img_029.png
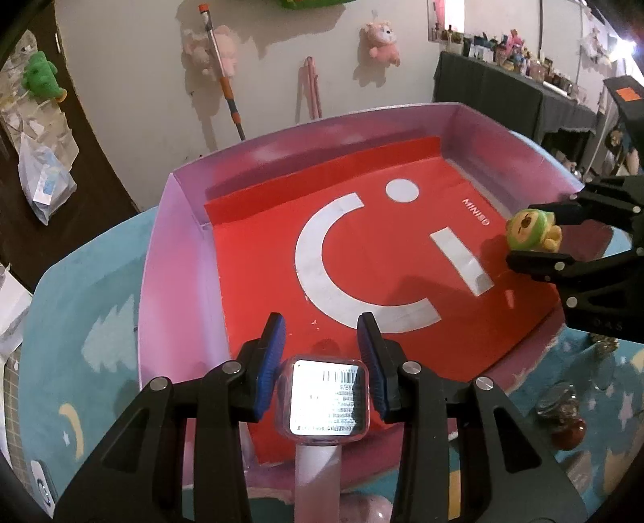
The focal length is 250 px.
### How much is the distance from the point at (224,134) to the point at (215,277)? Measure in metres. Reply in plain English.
Between the point at (224,134) and the point at (215,277), the distance is 1.083 m.

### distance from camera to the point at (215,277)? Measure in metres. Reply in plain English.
The estimated depth of the point at (215,277) from the camera is 0.186 m.

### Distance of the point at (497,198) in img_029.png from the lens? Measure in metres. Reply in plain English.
The point at (497,198) in img_029.png has a depth from the camera of 0.208 m.

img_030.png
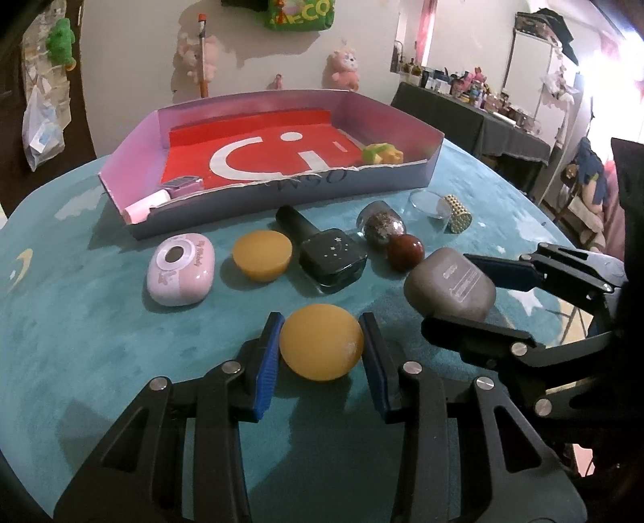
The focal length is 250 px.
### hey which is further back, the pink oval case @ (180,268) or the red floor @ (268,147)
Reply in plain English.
Looking at the pink oval case @ (180,268) and the red floor @ (268,147), the one further back is the red floor.

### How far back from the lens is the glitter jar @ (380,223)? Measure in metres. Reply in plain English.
From the lens, the glitter jar @ (380,223) is about 0.169 m away.

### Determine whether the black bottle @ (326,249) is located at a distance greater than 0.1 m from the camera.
Yep

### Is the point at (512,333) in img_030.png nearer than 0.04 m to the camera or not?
Nope

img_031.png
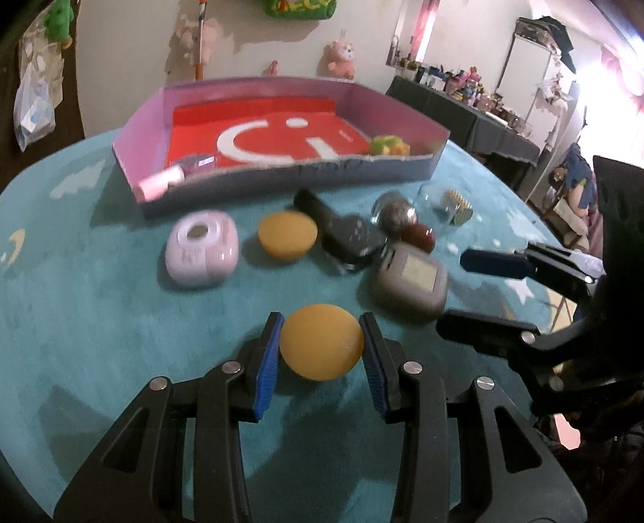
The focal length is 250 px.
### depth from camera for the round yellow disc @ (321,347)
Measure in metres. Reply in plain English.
Looking through the camera, the round yellow disc @ (321,347) is about 0.099 m away.

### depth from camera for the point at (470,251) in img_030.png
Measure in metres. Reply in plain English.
Looking through the camera, the point at (470,251) in img_030.png is about 0.192 m away.

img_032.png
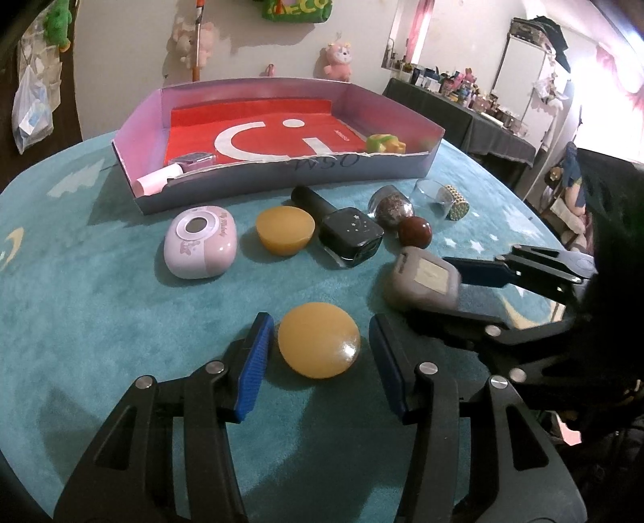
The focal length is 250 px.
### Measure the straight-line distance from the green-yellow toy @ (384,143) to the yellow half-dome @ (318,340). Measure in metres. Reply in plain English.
Measured point to point, the green-yellow toy @ (384,143) and the yellow half-dome @ (318,340) are 0.231 m apart.

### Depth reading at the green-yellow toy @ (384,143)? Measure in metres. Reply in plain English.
The distance between the lens and the green-yellow toy @ (384,143) is 0.250 m.

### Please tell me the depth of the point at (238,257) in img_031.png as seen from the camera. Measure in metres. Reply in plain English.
The z-distance from the camera to the point at (238,257) in img_031.png is 0.153 m.

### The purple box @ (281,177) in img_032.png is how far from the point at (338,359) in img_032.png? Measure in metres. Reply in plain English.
The straight-line distance between the point at (338,359) in img_032.png and the purple box @ (281,177) in img_032.png is 0.143 m.

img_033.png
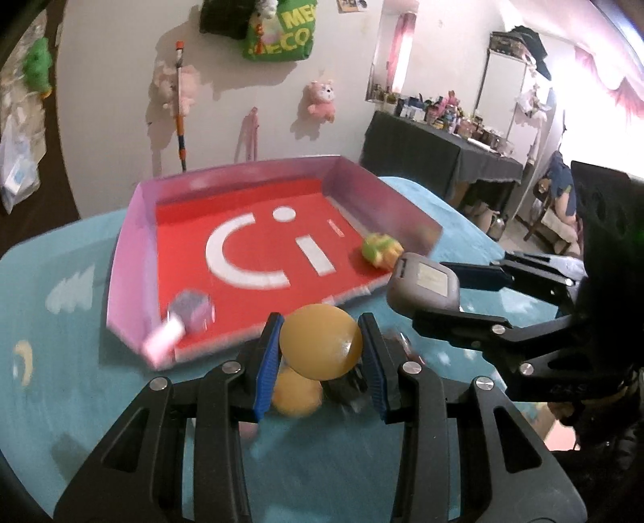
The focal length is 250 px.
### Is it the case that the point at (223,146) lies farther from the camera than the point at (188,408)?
Yep

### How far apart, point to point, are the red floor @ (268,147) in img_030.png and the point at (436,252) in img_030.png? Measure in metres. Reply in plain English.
The point at (436,252) in img_030.png lies at a distance from the red floor @ (268,147) in img_030.png of about 0.258 m.

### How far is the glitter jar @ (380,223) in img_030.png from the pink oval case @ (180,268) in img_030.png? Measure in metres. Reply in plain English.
In the real scene, the glitter jar @ (380,223) in img_030.png and the pink oval case @ (180,268) in img_030.png are separated by 0.133 m, point to point.

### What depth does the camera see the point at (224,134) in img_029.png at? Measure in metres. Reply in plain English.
In camera coordinates, the point at (224,134) in img_029.png has a depth of 1.014 m.

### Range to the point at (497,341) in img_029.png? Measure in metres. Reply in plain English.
Seen from the camera, the point at (497,341) in img_029.png lies at a depth of 0.126 m.

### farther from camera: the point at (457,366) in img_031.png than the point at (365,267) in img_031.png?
Nope

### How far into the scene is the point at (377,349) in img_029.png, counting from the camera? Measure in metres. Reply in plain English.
The range from the camera to the point at (377,349) in img_029.png is 0.086 m.

